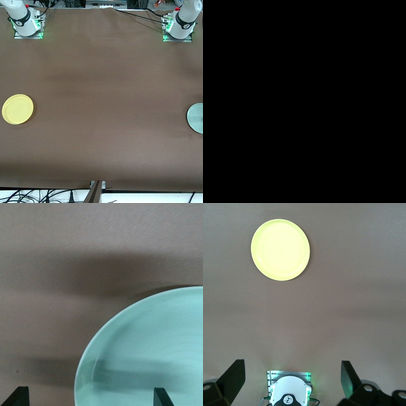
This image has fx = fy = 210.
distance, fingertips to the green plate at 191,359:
8.5 cm
